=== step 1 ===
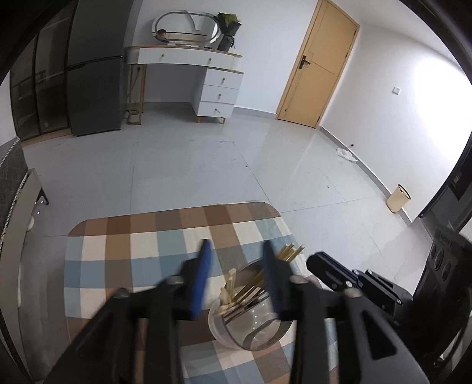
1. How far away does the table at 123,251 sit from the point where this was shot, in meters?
0.32 meters
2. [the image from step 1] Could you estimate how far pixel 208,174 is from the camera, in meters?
1.11 meters
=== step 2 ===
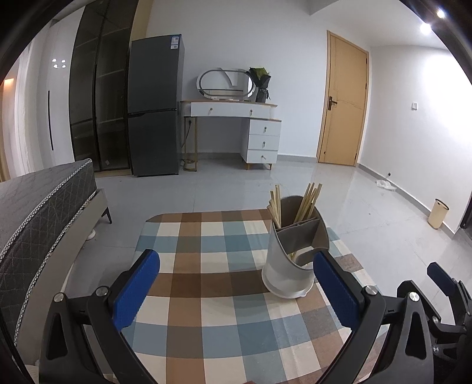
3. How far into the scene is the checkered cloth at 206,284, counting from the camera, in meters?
0.35 meters
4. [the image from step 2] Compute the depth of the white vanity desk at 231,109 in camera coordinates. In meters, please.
1.52 meters
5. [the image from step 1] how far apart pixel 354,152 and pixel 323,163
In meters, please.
1.00 meters
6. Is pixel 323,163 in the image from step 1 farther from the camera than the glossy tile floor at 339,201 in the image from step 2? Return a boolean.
True
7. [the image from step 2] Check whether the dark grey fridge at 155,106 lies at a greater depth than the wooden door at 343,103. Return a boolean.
False
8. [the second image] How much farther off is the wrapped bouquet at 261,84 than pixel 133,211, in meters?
0.57 meters
